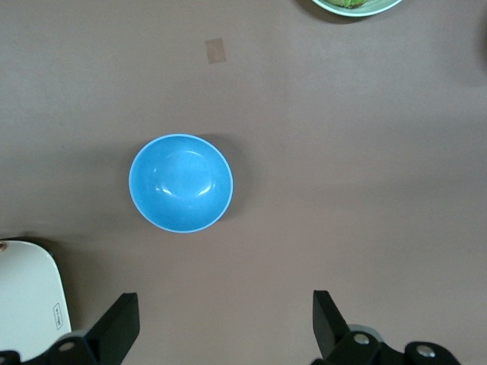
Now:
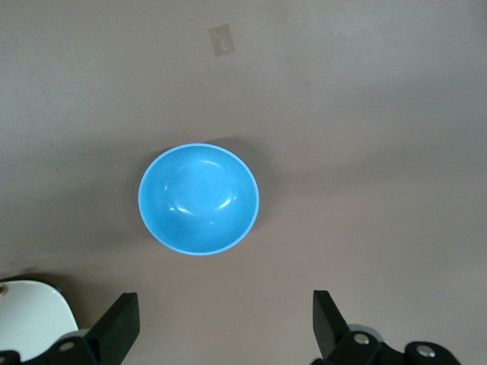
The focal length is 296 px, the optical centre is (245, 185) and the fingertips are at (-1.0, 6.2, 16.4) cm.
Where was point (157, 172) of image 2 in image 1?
[148, 157]
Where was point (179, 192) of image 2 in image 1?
[166, 177]
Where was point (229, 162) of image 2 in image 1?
[210, 154]
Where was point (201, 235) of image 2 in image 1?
[180, 215]
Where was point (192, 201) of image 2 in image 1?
[176, 186]
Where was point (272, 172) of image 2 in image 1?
[249, 168]
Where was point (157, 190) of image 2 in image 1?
[146, 173]
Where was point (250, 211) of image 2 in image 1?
[225, 198]
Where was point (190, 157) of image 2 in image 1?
[178, 147]
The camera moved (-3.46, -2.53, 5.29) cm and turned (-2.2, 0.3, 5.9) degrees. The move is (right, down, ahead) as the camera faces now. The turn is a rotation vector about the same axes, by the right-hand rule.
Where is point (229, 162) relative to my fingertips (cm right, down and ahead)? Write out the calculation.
In image 1: (210, 154)
Lens distortion: small
Corrected for the turn = (210, 154) rotated by (2.2, -0.3, -5.9) degrees = (205, 146)
Parallax in x = 205 - 229 = -24 px
Pixels from centre = 205 - 245 = -40 px
Depth = (focal length * move right - pixels from centre * move ahead) / parallax = (296 * (-3.46) - (-40) * 5.29) / (-24) = (-1024.16 - (-211.6)) / (-24) = -812.56 / (-24) = 33.9 cm
Right of the camera = (x - centre x) * depth / focal length = (229 - 245) * 33.9 / 296 = -1.8 cm
Down from the camera = (y - centre y) * depth / focal length = (162 - 185) * 33.9 / 296 = -2.6 cm
Offset = (right, down, depth) - fingertips = (-1.8, -2.6, 33.9) - (-1.0, 6.2, 16.4) = (-0.8, -8.8, 17.5) cm
Between the fingers? no
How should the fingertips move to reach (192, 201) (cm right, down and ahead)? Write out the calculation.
In image 1: (176, 186)
Lens distortion: small
Corrected for the turn = (176, 186) rotated by (2.2, -0.3, -5.9) degrees = (174, 182)
Parallax in y = 182 - 201 = -19 px
Pixels from centre = 182 - 185 = -3 px
Depth = (focal length * move down - pixels from centre * move ahead) / parallax = (296 * (-2.53) - (-3) * 5.29) / (-19) = (-748.88 - (-15.87)) / (-19) = -733.01 / (-19) = 38.6 cm
Right of the camera = (x - centre x) * depth / focal length = (192 - 245) * 38.6 / 296 = -6.9 cm
Down from the camera = (y - centre y) * depth / focal length = (201 - 185) * 38.6 / 296 = 2.1 cm
Offset = (right, down, depth) - fingertips = (-6.9, 2.1, 38.6) - (-1.0, 6.2, 16.4) = (-5.9, -4.1, 22.2) cm
Between the fingers? no
